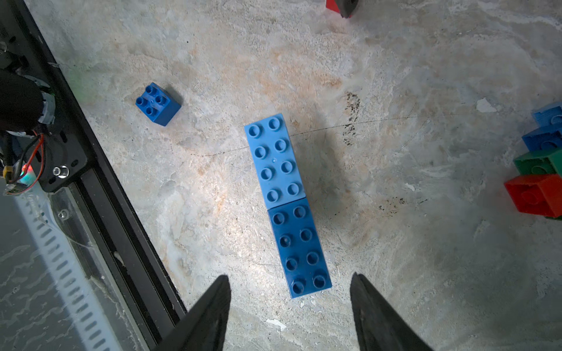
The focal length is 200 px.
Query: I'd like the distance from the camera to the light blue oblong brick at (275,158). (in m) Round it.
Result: roughly 0.15 meters
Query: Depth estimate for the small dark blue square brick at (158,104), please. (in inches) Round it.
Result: roughly 9 inches
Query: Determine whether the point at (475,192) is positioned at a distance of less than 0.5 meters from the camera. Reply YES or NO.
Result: YES
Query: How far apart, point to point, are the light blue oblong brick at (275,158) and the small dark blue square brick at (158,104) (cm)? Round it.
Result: roughly 16 centimeters
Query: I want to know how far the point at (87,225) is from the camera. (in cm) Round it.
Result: roughly 24 centimeters
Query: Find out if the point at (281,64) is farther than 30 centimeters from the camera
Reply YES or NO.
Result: NO
